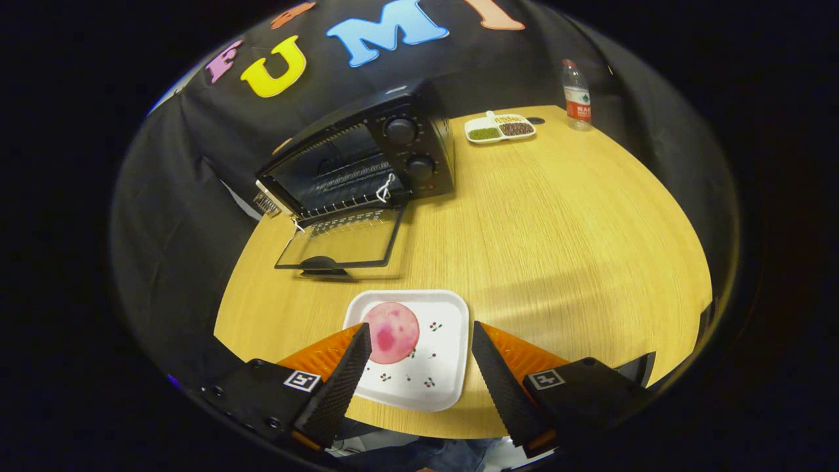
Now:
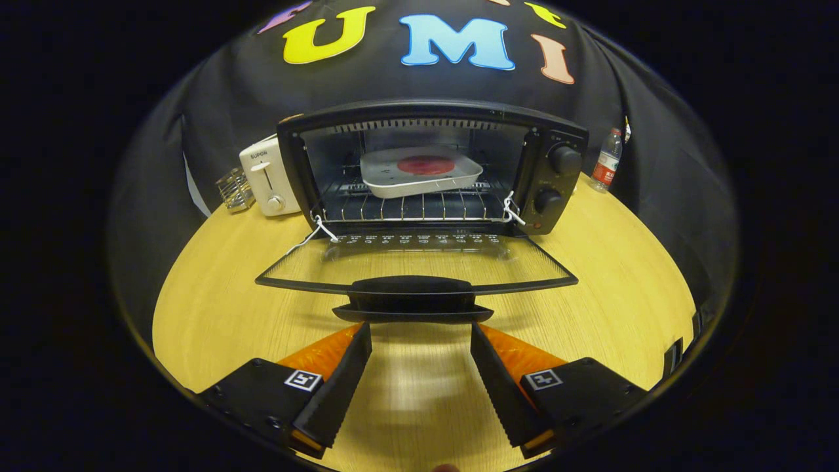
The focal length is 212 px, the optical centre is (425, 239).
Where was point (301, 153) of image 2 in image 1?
[273, 183]
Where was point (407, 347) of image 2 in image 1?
[335, 287]
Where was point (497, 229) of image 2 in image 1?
[403, 199]
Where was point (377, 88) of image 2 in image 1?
[343, 94]
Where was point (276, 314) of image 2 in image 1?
[288, 276]
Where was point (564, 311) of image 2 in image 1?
[445, 268]
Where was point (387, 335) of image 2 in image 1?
[329, 280]
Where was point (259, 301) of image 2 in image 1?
[282, 271]
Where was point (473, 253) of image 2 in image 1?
[388, 221]
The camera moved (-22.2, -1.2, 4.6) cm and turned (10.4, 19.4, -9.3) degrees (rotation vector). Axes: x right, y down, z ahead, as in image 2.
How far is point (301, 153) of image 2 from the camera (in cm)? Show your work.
Same point in image 1: (273, 183)
Lens distortion: too large to triangulate
Depth: about 16.4 cm
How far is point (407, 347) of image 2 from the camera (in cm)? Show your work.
Same point in image 1: (335, 287)
Lens distortion: too large to triangulate
Depth: about 16.5 cm
